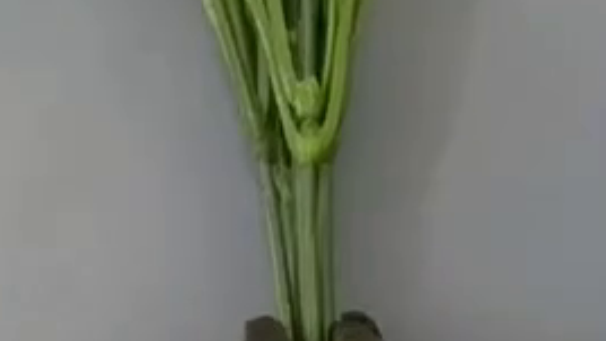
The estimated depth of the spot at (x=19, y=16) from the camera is 0.135 metres.
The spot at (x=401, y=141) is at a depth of 0.117 metres.
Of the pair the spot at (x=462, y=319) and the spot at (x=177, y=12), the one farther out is the spot at (x=177, y=12).
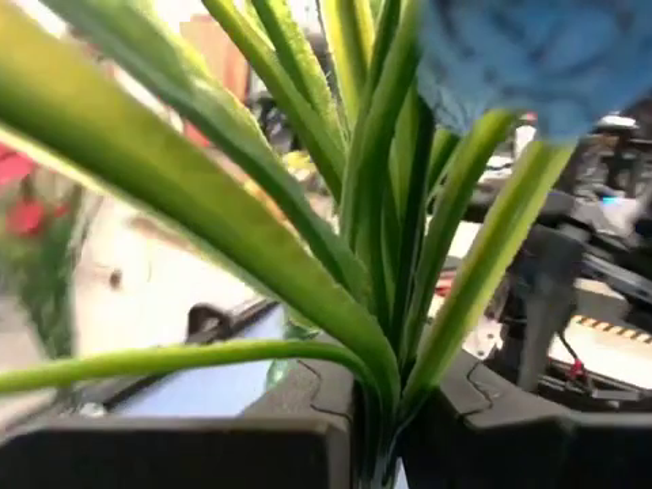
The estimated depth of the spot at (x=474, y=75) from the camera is 0.059 metres.
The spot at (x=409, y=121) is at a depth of 0.074 metres.
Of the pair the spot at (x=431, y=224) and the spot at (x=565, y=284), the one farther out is the spot at (x=565, y=284).
